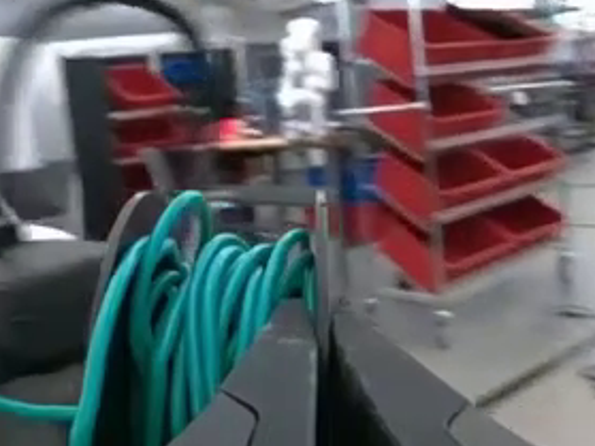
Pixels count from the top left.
In terms of distance to the camera, between the spot at [538, 438] and the spot at [453, 331] the larger belongs to the spot at [453, 331].
The distance between the lens and the spot at [308, 133] is 3.7 m.
Between the spot at [433, 363] and the spot at [139, 75], the one lying at greater depth is the spot at [139, 75].
The spot at [585, 210] lies at roughly 5.1 m from the camera.
As the crow flies, the spot at [453, 331] to the spot at [433, 363] is 0.4 m.
The photo places the spot at [118, 35] at a depth of 5.5 m.
